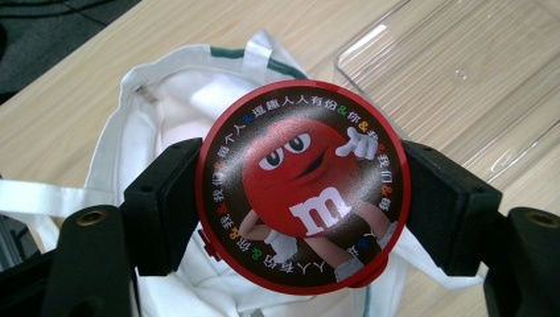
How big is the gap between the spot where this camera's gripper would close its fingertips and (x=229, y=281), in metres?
0.209

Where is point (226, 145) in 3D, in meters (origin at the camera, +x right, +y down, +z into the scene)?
(-0.016, -0.004, 0.083)

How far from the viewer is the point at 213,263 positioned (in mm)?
298

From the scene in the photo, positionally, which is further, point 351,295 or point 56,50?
point 56,50

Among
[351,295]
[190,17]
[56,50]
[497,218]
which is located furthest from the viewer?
[56,50]

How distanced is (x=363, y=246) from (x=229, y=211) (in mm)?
38

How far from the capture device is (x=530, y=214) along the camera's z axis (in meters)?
0.066

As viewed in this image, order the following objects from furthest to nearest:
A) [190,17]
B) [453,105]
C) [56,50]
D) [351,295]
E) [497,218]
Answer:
[56,50] > [190,17] > [453,105] > [351,295] > [497,218]

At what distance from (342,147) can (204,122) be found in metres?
0.251

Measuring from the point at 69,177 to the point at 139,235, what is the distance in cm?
34.6

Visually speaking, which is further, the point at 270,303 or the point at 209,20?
the point at 209,20

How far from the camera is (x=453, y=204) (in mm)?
69

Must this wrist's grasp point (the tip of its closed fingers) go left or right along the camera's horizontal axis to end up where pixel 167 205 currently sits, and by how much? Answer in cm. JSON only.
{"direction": "left", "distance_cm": 3.7}

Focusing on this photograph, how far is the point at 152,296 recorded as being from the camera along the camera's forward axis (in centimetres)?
24.4

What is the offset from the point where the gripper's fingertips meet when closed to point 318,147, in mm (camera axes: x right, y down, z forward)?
(1, -5, -31)

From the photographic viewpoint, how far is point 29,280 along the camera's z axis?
2.37 inches

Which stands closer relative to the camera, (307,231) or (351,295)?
(307,231)

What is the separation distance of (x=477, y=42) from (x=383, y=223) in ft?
1.132

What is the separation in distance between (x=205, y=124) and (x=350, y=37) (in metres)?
0.198

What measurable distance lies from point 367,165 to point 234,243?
0.141ft

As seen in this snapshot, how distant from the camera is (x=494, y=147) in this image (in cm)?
29.7

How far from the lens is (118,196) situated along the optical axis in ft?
0.858

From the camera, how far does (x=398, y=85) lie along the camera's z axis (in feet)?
1.052

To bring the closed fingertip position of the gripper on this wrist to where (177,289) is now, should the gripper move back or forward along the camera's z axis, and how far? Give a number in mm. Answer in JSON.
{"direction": "forward", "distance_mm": 133}

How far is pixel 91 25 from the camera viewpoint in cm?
110.7

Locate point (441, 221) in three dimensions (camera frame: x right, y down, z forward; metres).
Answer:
(0.042, 0.016, 0.074)

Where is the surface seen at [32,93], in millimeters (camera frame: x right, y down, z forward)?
(-319, -84, 366)
